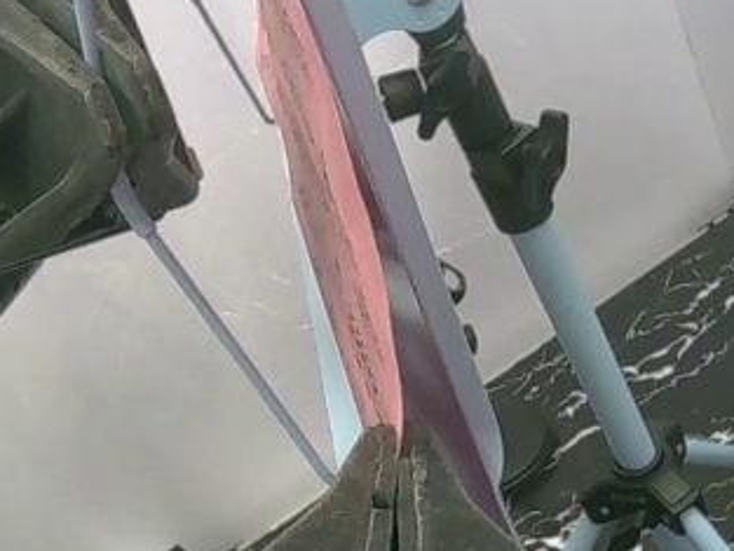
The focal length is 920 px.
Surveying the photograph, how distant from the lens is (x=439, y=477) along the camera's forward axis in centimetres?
11.5

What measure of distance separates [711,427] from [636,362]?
0.405 feet

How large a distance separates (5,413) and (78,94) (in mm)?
775

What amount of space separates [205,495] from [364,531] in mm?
911

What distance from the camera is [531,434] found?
84.7 centimetres

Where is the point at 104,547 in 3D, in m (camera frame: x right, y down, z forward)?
(-0.272, 0.282, 0.952)

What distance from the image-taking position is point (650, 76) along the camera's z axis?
96.7 cm

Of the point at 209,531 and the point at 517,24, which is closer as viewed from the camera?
the point at 517,24

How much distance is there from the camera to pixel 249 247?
0.886m

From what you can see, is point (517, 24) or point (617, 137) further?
point (617, 137)

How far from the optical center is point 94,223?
227mm

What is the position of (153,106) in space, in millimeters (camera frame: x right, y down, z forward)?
(-39, -31, 171)

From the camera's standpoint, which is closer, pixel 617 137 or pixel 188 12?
pixel 188 12

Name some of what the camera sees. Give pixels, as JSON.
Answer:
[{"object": "pink sheet", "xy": [327, 151]}]

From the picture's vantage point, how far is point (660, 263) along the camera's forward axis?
98.5 centimetres

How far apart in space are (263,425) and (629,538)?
59.4 cm

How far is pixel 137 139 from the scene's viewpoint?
0.174 meters

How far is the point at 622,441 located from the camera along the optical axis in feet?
1.356
